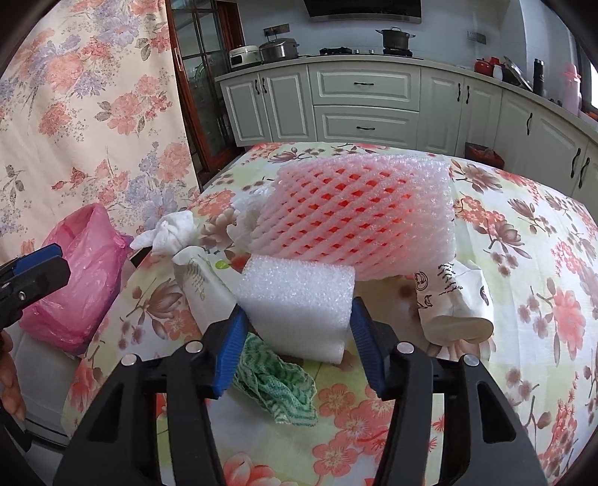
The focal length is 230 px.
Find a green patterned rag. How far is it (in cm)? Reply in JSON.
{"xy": [277, 385], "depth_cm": 11.0}
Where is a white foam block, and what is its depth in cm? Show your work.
Location: (297, 299)
Endpoints: (238, 302), (350, 316)
Span in pixels = √((350 - 238)² + (316 - 302)²) = 113 px
Physical span ≈ 5.2 cm
Depth = focal length · physical span / span in pixels = 230 · 5.2 / 113 = 10.6 cm
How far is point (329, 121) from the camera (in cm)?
147.2
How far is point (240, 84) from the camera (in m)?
1.43
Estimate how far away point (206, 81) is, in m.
1.57
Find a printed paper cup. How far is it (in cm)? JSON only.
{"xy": [454, 299], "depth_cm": 11.7}
